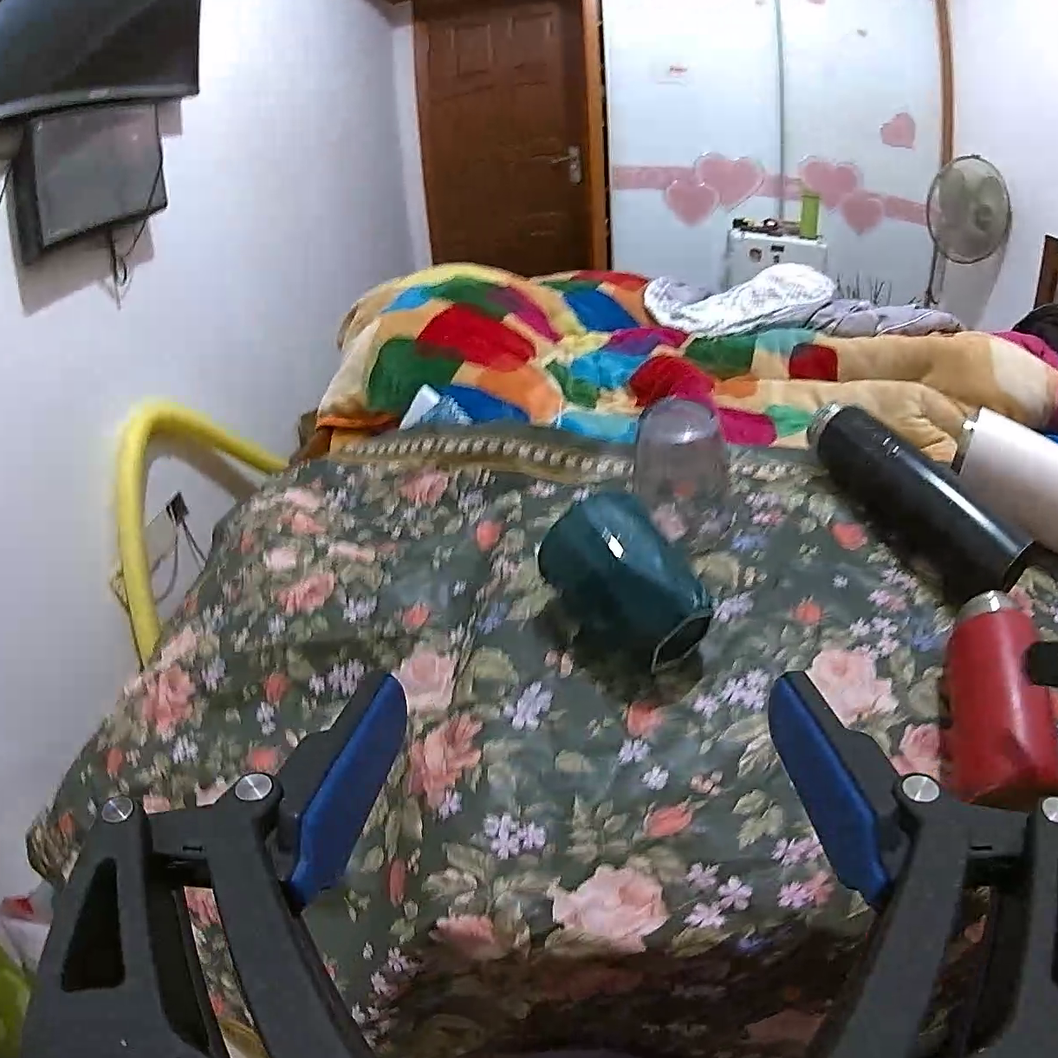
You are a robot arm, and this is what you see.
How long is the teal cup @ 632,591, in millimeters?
It's about 100 mm long.
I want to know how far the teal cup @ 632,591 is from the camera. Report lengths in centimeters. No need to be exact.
I'd say 26 cm.
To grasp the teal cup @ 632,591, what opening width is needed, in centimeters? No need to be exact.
About 7 cm, judging by the image.
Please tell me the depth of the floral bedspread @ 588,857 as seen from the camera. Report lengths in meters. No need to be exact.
Roughly 0.20 m.
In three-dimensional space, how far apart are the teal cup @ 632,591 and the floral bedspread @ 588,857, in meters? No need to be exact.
I get 0.13 m.
